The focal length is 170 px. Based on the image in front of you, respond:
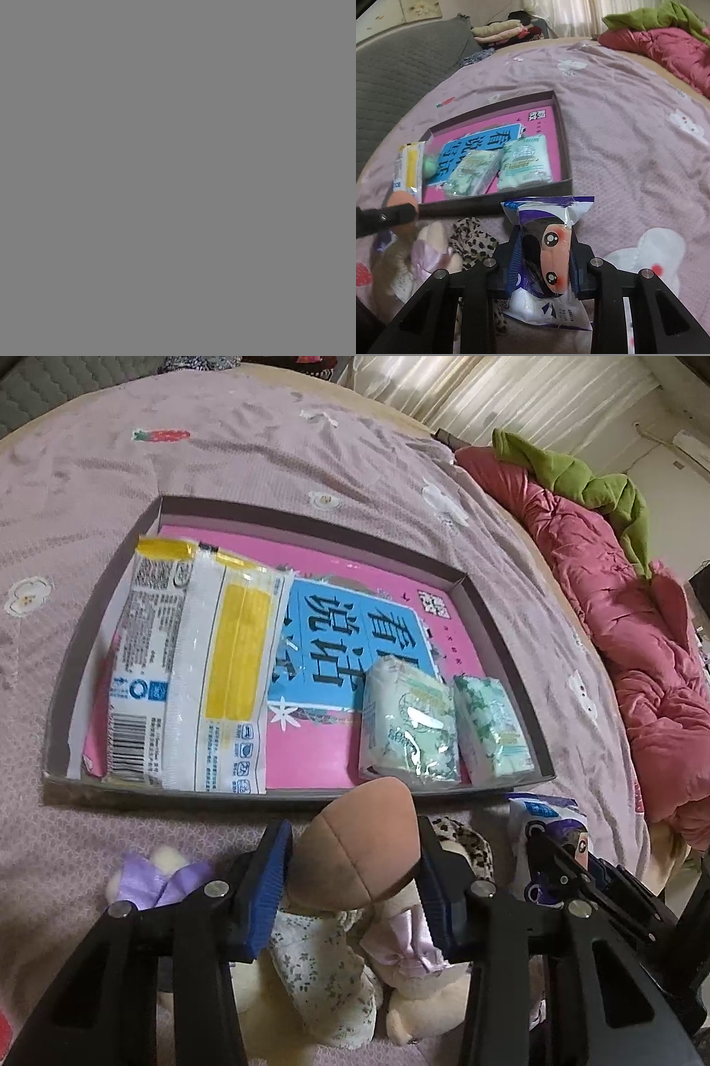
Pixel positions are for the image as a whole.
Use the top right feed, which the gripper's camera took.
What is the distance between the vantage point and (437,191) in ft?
0.72

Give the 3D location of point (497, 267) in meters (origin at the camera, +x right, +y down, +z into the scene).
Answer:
(-0.018, 0.044, 0.073)

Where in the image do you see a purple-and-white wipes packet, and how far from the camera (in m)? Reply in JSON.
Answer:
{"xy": [547, 244], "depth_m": 0.090}

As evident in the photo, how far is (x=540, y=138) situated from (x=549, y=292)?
15.5 centimetres

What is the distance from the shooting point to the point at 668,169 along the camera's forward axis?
0.513 feet

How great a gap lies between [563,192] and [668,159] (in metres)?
0.15

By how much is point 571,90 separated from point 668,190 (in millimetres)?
265

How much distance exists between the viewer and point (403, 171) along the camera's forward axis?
0.676 ft

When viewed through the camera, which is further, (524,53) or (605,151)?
(524,53)

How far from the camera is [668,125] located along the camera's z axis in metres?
0.20

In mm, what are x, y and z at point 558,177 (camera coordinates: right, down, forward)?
(26, 1, 172)

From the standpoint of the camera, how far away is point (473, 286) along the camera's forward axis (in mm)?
59

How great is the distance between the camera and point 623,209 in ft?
0.47

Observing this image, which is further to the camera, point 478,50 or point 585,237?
point 478,50

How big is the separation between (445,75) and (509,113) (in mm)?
996

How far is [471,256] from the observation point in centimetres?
12.4

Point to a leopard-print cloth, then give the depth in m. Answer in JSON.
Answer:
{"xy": [473, 240], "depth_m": 0.133}

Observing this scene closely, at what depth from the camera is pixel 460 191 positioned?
170mm

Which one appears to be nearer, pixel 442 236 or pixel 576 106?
pixel 442 236
